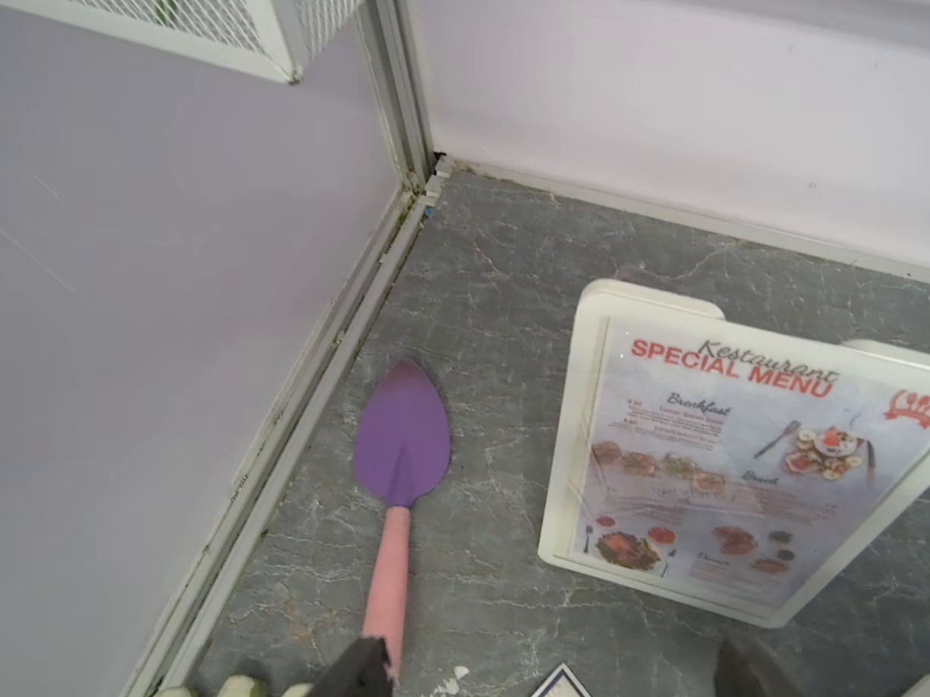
Would you say the SPECIAL MENU holder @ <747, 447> is left or right of the gripper?
a) left
b) right
b) right
how far forward along the gripper's pointing direction is the SPECIAL MENU holder relative to the finger tips
a) 14.0 centimeters
b) 50.8 centimeters
c) 26.7 centimeters
d) 96.7 centimeters
a) 14.0 centimeters
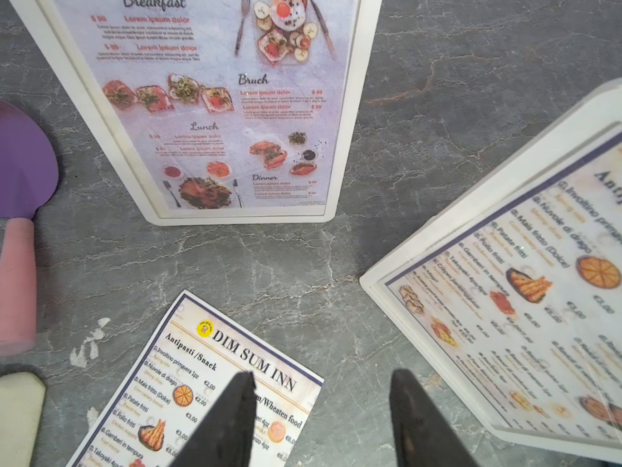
Would you say the SPECIAL MENU holder @ <565, 292> is left or right of the gripper?
a) right
b) left
a) right
how far forward along the gripper's pointing direction is the SPECIAL MENU holder @ <565, 292> relative to the finger tips
a) 3.2 centimeters
b) 11.0 centimeters
c) 1.8 centimeters
d) 6.0 centimeters
d) 6.0 centimeters
